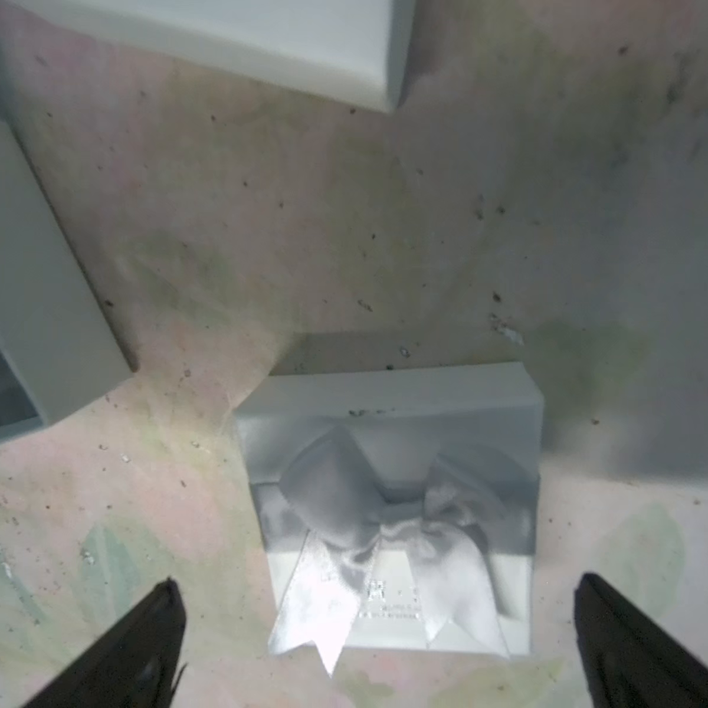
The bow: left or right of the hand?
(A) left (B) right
A
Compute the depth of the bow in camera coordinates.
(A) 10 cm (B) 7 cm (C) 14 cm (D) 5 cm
A
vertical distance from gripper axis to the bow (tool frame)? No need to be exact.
2 cm up
